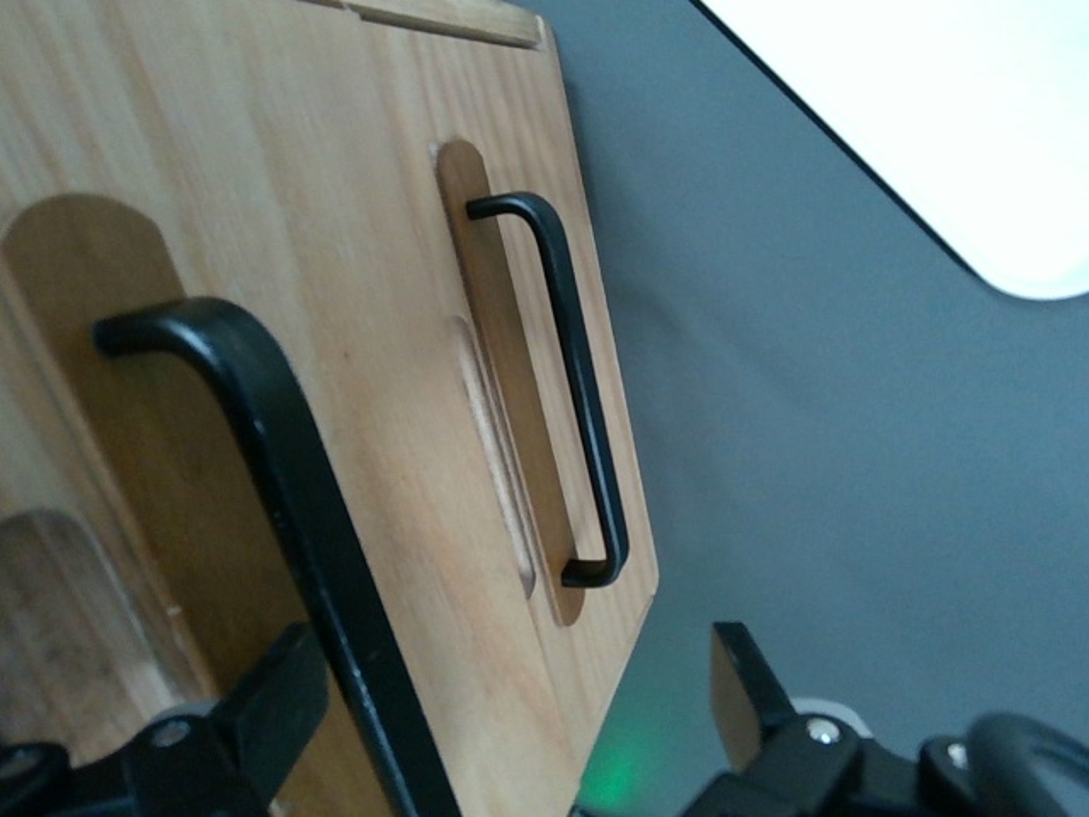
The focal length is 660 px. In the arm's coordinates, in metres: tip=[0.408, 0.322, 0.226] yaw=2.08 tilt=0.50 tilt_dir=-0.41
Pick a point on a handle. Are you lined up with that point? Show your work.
Handle: at (300, 509)
Going straight down, the gripper lands at: (713, 335)
Error right in the image ≈ -0.021 m
Error up in the image ≈ 0.051 m (measured in the arm's xy plane; from this camera angle, the point appears below the landing spot)
Image right, in the arm's axes = (cos(yaw), sin(yaw)) = (cos(2.08), sin(2.08)) = (-0.487, 0.873)
Image up, in the arm's axes = (-sin(yaw), cos(yaw)) = (-0.873, -0.487)
Move = error right · image right + error up · image up = -0.021 · (-0.487, 0.873) + 0.051 · (-0.873, -0.487) = (-0.034, -0.043) m
Target = tip + move = (0.408, 0.322) + (-0.034, -0.043) = (0.374, 0.279) m
Length of the move = √((-0.034)² + (-0.043)²) = 0.055 m
Lined up (within 0.02 m)? 0.055 ≥ 0.02, so no
